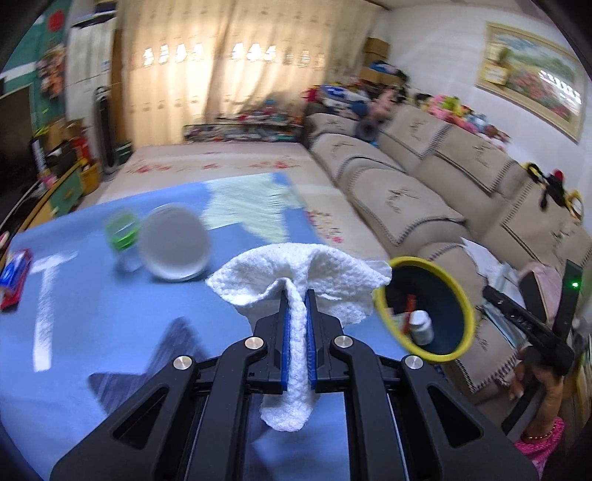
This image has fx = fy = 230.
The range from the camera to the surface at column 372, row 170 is 1.34 m.
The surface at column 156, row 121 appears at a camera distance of 2.02 m.
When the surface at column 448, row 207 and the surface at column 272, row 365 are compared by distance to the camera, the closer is the surface at column 272, row 365.
